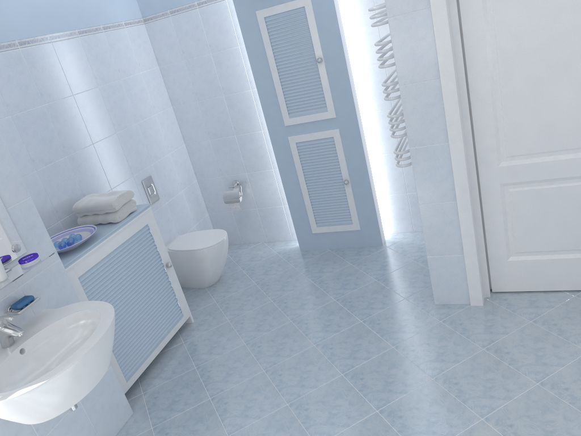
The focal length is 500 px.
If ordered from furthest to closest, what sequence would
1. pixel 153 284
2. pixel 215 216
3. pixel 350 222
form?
pixel 215 216, pixel 350 222, pixel 153 284

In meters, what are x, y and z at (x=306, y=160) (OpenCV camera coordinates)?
(0.12, -0.43, 3.82)

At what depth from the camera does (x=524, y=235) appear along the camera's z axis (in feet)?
9.20

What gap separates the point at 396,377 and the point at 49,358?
5.39ft

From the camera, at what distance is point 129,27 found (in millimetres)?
3829

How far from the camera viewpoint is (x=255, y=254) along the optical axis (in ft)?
14.3

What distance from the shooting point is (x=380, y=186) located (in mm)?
3920

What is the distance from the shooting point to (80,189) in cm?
326

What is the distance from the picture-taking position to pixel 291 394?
2653 mm

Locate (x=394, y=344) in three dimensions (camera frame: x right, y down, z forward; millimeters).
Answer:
(581, 708, 2809)

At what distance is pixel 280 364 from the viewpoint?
9.52 ft

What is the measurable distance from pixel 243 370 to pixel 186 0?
2.72m

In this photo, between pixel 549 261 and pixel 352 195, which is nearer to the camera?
pixel 549 261

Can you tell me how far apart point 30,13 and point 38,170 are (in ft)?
3.10

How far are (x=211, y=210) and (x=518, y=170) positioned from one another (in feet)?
8.93

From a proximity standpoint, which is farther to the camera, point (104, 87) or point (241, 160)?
point (241, 160)

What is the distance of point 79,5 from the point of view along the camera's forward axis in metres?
3.38

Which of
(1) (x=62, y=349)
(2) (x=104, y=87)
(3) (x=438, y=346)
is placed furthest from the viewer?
(2) (x=104, y=87)

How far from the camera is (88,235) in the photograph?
2.87 meters

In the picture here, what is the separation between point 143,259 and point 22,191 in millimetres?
986

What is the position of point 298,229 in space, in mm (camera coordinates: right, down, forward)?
(67, 95, 4111)

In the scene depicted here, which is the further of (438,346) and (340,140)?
(340,140)

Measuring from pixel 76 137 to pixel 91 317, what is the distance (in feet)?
4.88
